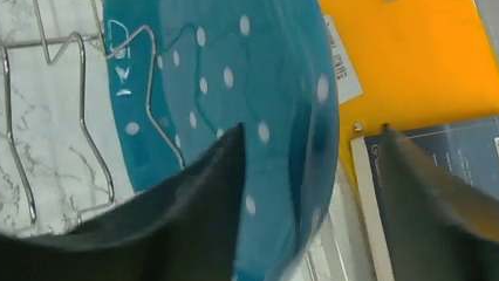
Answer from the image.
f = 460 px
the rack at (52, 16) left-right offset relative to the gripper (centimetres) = 16.5 left
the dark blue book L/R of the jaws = right
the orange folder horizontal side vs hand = right
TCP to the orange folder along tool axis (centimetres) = 23.3
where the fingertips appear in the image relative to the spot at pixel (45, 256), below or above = above
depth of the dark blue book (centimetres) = 41.9
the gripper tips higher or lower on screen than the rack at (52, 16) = lower
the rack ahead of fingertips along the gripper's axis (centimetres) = 13.3
